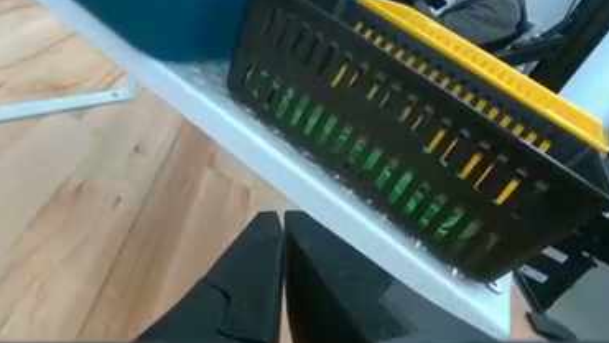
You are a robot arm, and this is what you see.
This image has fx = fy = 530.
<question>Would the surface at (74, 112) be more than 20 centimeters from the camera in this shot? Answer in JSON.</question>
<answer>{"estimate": true}</answer>
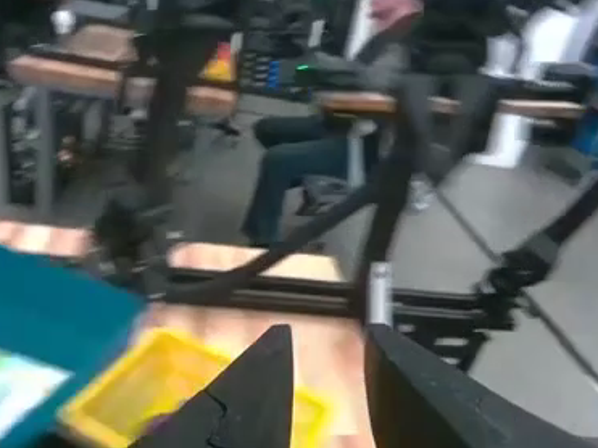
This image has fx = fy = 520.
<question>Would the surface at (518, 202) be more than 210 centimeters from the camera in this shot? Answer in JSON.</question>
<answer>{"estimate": true}</answer>
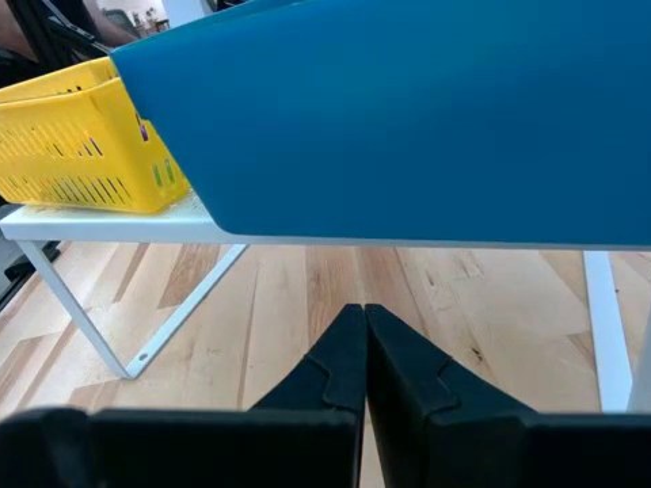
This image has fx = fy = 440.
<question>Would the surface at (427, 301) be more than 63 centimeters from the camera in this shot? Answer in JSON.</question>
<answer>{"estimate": false}</answer>
